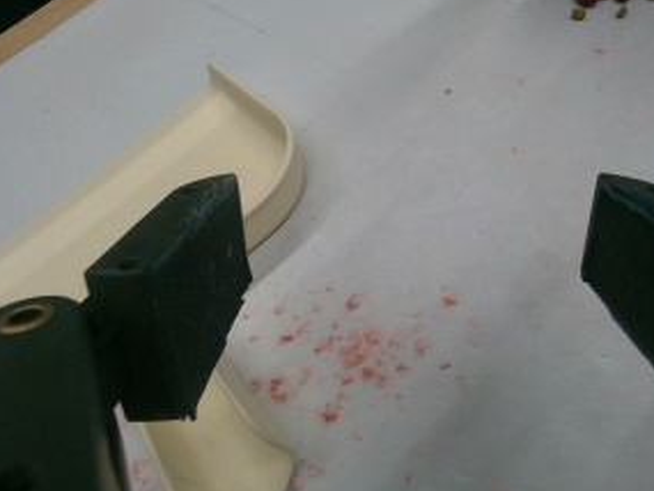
Input: The spot at pixel (127, 285) vs the spot at pixel (33, 214), which is nearer the lens?
(A) the spot at pixel (33, 214)
(B) the spot at pixel (127, 285)
Output: (B) the spot at pixel (127, 285)
Input: Give the depth of the spot at pixel (196, 209) relative to the camera.
(A) 3.7 in
(B) 1.7 in
Output: (A) 3.7 in
Input: The spot at pixel (577, 476) — depth?
(A) 4.7 in
(B) 2.0 in
(C) 3.1 in
(D) 1.3 in
Output: (A) 4.7 in
Input: Of the spot at pixel (1, 154) and the spot at pixel (299, 106), which is a longer way from the camera?
(A) the spot at pixel (1, 154)
(B) the spot at pixel (299, 106)
Output: (A) the spot at pixel (1, 154)
Input: Looking at this photo, what's the depth of the spot at pixel (526, 246)?
(A) 6.2 in
(B) 11.7 in
Output: (A) 6.2 in
